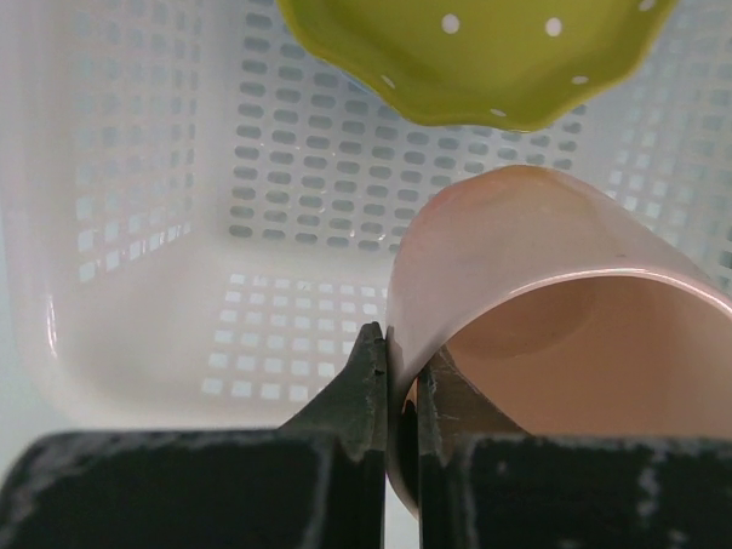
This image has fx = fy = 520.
1. Estimate depth: the point at column 286, row 541.
3.3 centimetres.
2. Estimate the true distance between the point at column 252, row 112 and the point at column 292, row 392.
12.9 centimetres.
3. the point at column 292, row 392 further than 49 centimetres from cam
Reply YES or NO.
NO.
4. the depth at the point at column 356, row 126?
25.0 centimetres.
5. Estimate the distance between the camera and the point at column 252, row 112.
24.3 centimetres.
6. What's the distance between the point at column 34, row 23 and the point at column 346, row 256?
16.1 centimetres.
7. Compute the depth of the point at column 346, row 256 in camera coordinates.
27.2 centimetres.
8. Can you measure the point at column 286, row 541 to the point at column 206, row 21?
23.9 centimetres.
